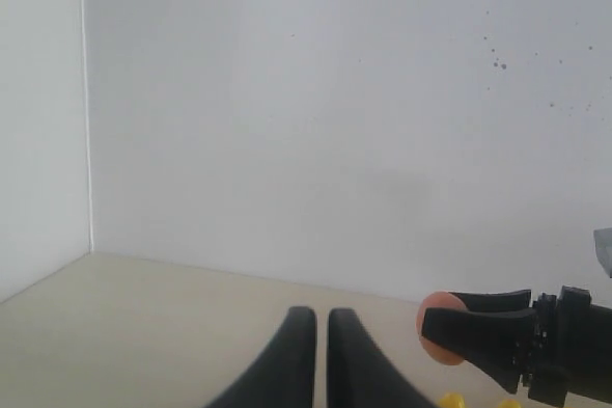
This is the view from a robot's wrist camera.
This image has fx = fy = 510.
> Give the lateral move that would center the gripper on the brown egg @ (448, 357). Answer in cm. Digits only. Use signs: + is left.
-8.2
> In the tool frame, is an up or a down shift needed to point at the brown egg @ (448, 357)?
down
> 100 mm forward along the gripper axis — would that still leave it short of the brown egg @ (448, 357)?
Yes
